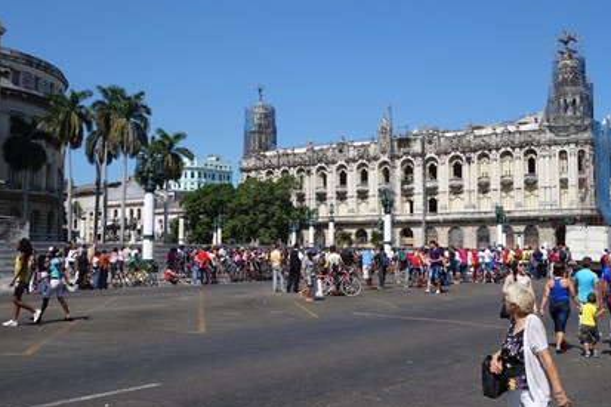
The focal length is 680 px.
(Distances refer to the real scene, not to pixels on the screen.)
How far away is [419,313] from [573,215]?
59328 mm

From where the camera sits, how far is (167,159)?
205 ft

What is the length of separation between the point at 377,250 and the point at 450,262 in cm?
510

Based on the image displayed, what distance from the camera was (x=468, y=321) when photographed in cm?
1556

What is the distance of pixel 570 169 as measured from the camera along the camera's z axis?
72.5 meters

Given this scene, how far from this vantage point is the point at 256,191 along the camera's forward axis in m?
77.1

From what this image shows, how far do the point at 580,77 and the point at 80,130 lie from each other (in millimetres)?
56157

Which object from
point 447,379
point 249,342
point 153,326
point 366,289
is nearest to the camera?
point 447,379

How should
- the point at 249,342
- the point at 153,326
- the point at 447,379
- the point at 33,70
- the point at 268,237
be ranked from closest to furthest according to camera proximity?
the point at 447,379 < the point at 249,342 < the point at 153,326 < the point at 33,70 < the point at 268,237

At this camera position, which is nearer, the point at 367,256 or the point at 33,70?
the point at 367,256

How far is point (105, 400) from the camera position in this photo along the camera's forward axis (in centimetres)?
749

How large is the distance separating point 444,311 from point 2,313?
1101cm

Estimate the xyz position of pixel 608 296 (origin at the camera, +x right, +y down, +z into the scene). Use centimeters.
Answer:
(513, 158, 1121)

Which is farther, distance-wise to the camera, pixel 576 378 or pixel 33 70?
pixel 33 70

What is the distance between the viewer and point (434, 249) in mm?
25088

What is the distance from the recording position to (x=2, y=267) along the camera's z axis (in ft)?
102

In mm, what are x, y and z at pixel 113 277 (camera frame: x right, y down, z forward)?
(-8191, 3155, 29616)

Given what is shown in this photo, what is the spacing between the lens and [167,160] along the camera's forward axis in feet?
205

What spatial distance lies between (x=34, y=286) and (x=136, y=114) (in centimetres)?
2989

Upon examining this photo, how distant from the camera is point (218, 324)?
14.6 meters

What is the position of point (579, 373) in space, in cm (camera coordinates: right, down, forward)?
(398, 248, 968)

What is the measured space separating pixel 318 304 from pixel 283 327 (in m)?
5.79

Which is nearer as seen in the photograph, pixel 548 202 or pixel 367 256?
pixel 367 256
